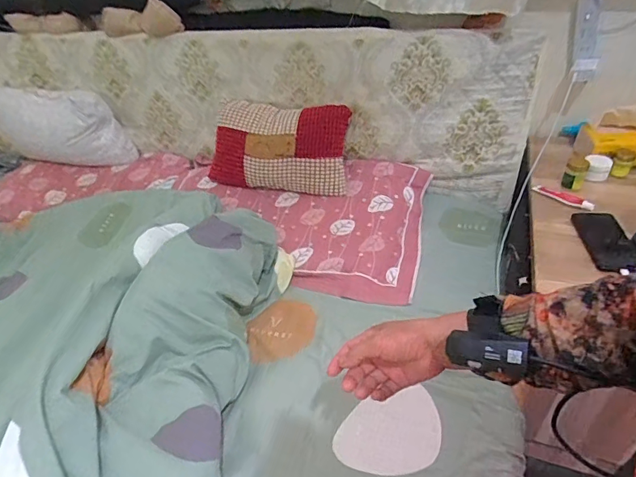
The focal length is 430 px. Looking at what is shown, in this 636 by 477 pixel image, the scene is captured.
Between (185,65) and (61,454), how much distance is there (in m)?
1.04

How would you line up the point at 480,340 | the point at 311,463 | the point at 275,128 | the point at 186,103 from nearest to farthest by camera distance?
the point at 480,340 → the point at 311,463 → the point at 275,128 → the point at 186,103

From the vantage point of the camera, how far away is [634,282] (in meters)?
0.37

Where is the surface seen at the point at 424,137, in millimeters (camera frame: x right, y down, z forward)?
(288, -275, 1169)

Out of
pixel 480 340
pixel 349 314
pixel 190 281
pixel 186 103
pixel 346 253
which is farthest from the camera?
pixel 186 103

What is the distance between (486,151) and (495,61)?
220 millimetres

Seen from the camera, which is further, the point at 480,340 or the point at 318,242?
the point at 318,242

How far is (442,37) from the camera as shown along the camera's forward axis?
106.3 centimetres

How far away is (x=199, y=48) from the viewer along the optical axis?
49.03 inches

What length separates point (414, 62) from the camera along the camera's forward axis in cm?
109.4

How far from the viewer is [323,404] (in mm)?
812

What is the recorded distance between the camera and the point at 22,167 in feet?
4.75

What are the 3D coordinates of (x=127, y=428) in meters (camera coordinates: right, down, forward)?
(-0.315, 0.313, 0.691)

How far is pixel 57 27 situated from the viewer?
1.35 metres

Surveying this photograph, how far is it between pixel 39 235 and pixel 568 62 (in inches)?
55.14

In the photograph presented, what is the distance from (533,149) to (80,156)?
1.44m

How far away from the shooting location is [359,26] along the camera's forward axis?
3.535 ft

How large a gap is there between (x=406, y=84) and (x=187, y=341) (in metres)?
0.82

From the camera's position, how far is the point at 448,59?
3.500 feet

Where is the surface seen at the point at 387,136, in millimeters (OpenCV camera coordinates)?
(193, -286, 1197)

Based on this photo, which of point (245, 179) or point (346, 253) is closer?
point (346, 253)

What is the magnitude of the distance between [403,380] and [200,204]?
2.535ft

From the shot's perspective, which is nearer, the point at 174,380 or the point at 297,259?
the point at 174,380
